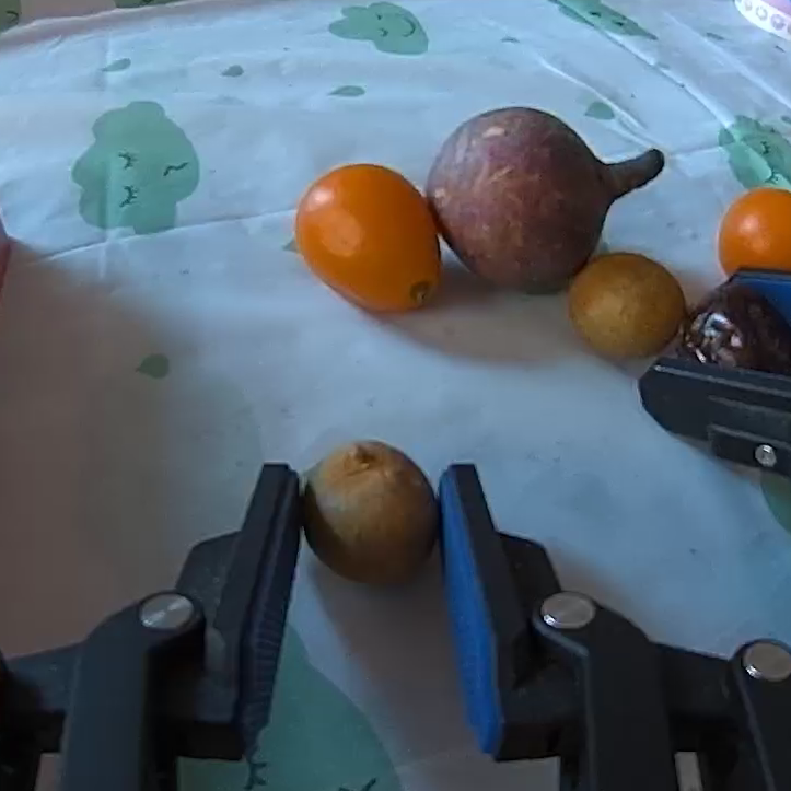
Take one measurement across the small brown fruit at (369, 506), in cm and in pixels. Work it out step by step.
Physical span: about 2.6 cm
Edges: (365, 441), (376, 587)
Apparent span = sqrt((376 - 365)^2 + (587 - 441)^2) = 146 px
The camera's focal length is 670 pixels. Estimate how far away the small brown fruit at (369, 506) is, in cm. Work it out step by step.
Distance from the camera = focal length * physical span / apparent span = 670 * 2.6 / 146 = 11.9 cm
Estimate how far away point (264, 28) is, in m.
0.288
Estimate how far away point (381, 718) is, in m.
0.103
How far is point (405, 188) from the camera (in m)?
0.161
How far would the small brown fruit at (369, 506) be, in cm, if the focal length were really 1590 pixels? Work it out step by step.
Distance from the camera = focal length * physical span / apparent span = 1590 * 2.6 / 146 = 28.3 cm
